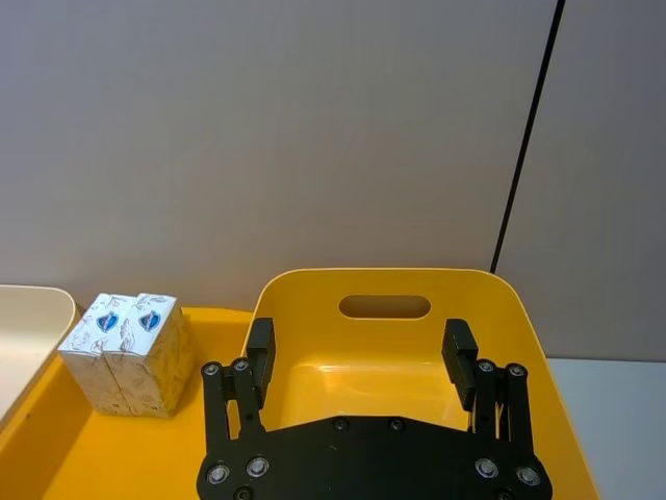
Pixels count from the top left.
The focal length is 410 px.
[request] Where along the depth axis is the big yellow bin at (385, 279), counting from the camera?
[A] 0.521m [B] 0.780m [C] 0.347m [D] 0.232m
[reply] [C] 0.347m
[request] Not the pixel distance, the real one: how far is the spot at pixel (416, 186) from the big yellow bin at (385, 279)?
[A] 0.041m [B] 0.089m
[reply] [B] 0.089m
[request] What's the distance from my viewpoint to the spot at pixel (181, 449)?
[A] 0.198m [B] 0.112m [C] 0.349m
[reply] [C] 0.349m
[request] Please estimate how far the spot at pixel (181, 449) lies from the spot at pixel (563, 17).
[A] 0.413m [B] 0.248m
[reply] [A] 0.413m
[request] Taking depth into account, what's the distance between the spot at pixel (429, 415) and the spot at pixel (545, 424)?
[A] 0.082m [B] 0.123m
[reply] [B] 0.123m
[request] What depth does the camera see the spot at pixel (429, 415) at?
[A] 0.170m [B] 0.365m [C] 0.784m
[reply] [B] 0.365m
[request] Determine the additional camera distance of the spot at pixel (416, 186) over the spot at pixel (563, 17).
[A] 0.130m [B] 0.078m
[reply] [B] 0.078m
